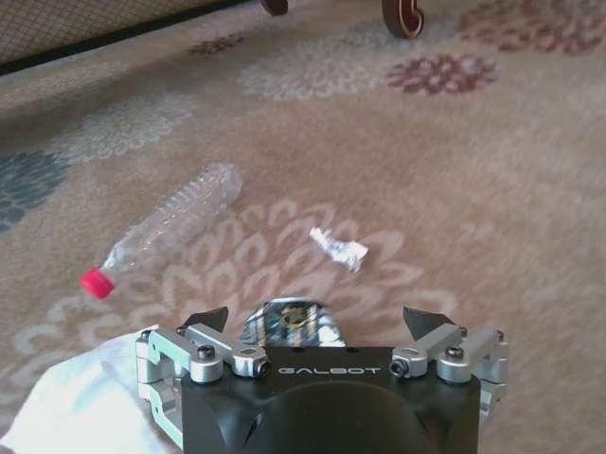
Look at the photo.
Find the depth of the shiny crumpled wrapper @ x=288, y=321. Measure in centimeters. No need to be exact.
30

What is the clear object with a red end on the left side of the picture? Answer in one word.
Bottle

Say the depth of the red cap @ x=97, y=283. Measure in centimeters. No need to be exact.
38

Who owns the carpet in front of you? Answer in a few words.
I can't tell from the photo.

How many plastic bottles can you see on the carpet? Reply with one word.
One

Please verify whether the lens is less than 33 centimeters from point x=416, y=86.
No

